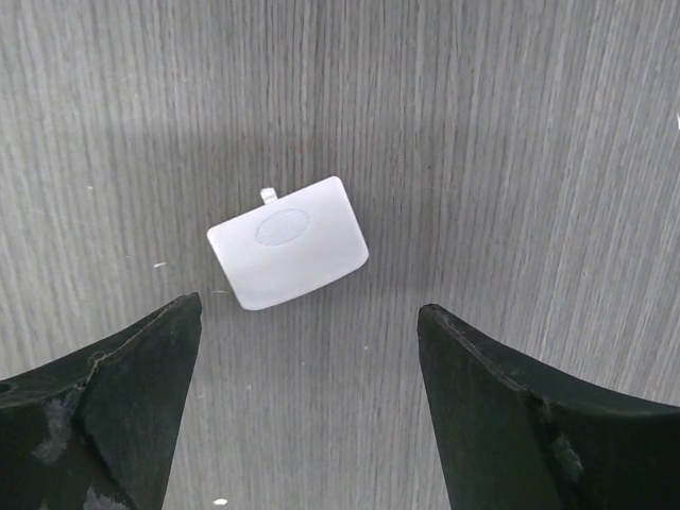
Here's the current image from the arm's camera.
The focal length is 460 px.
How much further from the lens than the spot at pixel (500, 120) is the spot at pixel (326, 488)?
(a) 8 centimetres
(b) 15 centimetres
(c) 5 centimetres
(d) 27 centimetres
c
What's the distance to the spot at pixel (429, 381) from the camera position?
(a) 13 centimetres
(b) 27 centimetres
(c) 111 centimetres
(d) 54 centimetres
a
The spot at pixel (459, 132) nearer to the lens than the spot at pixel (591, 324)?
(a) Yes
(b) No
a
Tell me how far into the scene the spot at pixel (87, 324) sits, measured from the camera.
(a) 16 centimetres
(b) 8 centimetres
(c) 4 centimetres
a
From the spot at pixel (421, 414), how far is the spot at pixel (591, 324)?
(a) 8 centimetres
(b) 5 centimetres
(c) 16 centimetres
a
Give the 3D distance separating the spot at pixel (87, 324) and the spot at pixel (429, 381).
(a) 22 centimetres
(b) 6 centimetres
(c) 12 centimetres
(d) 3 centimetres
c
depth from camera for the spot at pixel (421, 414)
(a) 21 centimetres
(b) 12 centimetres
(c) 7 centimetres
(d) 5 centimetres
a
